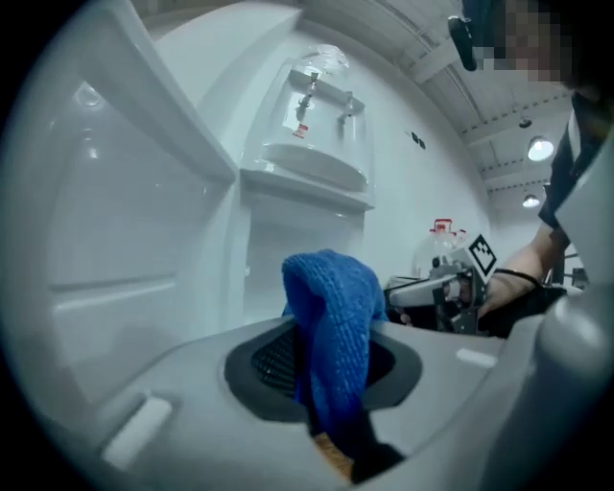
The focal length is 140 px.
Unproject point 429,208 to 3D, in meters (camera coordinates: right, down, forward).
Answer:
(0.931, -0.280, 0.933)

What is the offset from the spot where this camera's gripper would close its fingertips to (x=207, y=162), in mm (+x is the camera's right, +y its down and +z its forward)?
(-135, -154, 32)

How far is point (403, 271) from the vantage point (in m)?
0.78

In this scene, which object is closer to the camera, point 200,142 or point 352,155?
point 200,142

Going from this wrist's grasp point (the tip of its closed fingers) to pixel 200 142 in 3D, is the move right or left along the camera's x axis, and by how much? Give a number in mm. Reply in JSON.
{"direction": "left", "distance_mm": 125}

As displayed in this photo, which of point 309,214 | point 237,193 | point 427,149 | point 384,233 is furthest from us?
point 427,149

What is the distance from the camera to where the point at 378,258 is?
0.70 m

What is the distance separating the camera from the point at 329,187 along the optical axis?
26.3 cm

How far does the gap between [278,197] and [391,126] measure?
116.7 cm

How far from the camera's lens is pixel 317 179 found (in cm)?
25.1

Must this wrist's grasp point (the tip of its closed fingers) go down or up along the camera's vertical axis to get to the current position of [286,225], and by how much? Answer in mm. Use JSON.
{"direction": "up", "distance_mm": 92}

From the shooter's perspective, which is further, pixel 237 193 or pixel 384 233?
pixel 384 233

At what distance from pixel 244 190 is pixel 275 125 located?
163mm

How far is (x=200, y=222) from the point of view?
6.59 inches

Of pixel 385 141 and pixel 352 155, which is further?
pixel 385 141

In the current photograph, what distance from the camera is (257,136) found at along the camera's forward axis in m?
0.21

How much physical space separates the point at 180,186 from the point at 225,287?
6.61 inches

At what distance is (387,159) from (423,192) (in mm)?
441

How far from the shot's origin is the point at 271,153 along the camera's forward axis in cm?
21.9

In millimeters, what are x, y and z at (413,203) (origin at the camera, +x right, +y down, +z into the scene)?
(690, -273, 840)

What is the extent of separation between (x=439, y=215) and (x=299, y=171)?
138.9 cm

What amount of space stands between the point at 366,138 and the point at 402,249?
681 millimetres

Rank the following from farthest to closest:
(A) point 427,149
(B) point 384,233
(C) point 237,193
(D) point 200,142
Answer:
(A) point 427,149 → (B) point 384,233 → (C) point 237,193 → (D) point 200,142

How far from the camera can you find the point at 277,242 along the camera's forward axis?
11.65 inches

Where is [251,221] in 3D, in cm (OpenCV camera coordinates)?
(-11.1, -4.3, 25.8)

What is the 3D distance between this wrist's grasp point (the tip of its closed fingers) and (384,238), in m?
0.73

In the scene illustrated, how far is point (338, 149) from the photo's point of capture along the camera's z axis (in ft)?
1.04
